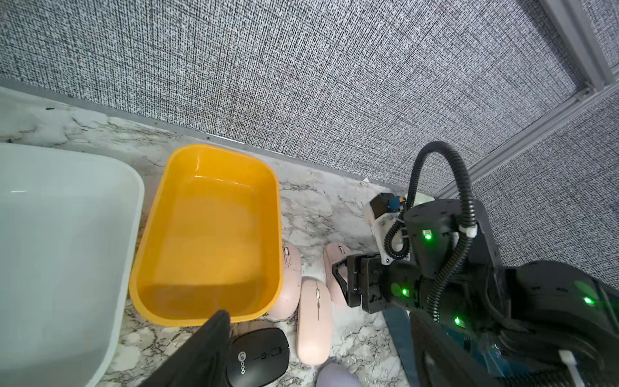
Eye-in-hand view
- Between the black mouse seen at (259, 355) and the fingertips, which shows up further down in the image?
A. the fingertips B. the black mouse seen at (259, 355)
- B
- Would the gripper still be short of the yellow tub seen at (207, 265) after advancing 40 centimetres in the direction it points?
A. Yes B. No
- B
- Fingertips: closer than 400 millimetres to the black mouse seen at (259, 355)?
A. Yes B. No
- A
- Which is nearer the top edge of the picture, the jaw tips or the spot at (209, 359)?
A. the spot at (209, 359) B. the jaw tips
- B
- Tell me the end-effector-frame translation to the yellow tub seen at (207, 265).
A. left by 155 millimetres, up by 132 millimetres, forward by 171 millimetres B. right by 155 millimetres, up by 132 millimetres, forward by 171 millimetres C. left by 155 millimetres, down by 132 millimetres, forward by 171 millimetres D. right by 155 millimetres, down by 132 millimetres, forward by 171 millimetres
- C
